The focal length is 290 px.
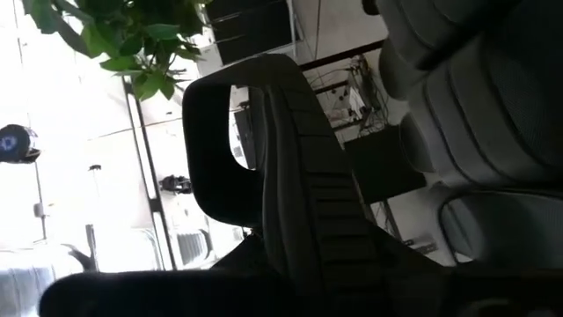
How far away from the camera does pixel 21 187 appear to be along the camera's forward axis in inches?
92.12

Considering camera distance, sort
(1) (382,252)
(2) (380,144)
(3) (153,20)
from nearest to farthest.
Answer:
(1) (382,252) < (3) (153,20) < (2) (380,144)

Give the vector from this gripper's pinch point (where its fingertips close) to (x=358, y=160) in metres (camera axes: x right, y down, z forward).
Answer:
(0.646, -0.024, 2.410)

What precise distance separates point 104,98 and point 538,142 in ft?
12.188

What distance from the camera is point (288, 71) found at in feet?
0.366

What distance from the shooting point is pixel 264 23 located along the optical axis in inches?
199.27

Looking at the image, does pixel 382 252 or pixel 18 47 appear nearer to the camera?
pixel 382 252

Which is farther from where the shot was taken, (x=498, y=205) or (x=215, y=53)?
(x=215, y=53)

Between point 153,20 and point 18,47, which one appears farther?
point 18,47

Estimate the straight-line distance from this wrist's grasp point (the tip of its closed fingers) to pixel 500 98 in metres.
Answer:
0.144

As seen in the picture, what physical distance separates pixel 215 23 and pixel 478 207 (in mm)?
5579

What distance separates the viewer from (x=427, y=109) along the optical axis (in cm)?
22.7

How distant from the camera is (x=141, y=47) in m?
0.331

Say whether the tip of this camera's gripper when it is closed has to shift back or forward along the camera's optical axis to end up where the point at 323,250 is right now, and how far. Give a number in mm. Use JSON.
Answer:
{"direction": "back", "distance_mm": 42}

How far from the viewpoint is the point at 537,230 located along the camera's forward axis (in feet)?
0.663

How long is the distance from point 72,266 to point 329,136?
2.593 m

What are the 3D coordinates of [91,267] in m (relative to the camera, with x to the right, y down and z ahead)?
(-1.444, 0.796, 2.118)

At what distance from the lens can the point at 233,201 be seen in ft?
0.587

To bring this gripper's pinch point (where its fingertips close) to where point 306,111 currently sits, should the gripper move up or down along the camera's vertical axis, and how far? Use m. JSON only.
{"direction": "up", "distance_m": 0.036}

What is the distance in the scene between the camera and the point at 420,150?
34.0 cm

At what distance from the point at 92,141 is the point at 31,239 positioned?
1.067 meters

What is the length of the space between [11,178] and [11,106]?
0.633 m

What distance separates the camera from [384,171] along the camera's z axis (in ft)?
8.163

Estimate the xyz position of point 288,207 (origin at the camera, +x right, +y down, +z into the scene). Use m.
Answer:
(0.001, 0.012, 0.077)

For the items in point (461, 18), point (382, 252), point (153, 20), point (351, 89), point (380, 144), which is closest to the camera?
point (382, 252)

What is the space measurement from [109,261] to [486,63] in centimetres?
289.3

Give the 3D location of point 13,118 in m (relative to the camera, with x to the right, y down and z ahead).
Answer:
(-2.302, -0.364, 2.400)
